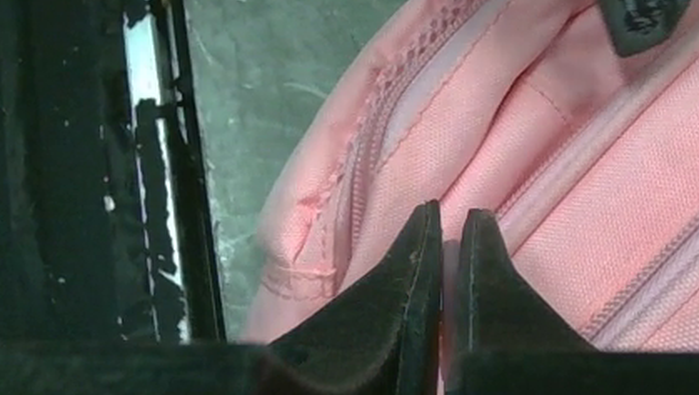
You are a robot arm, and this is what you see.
What's the depth of point (129, 195) in this frame?
24.5 cm
At what distance from the camera does point (14, 324) appear?
24.1 cm
Estimate the camera's range to point (357, 345).
8.2 cm
For my depth test, please say which of point (125, 87) and point (504, 100) is the farther object.
point (125, 87)
Depth reading at point (62, 265)?
24.3 cm
Any idea how far point (504, 100) is from point (14, 324)?
16.5 cm
Give me the range from the camera to point (584, 94).
15.7 cm
